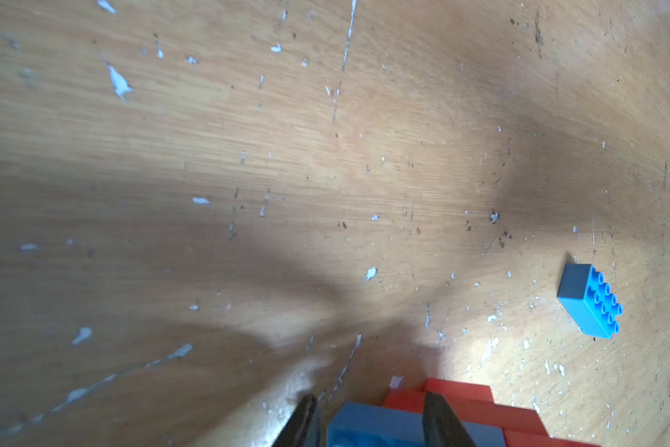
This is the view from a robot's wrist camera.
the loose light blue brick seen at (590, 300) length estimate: 7.1cm
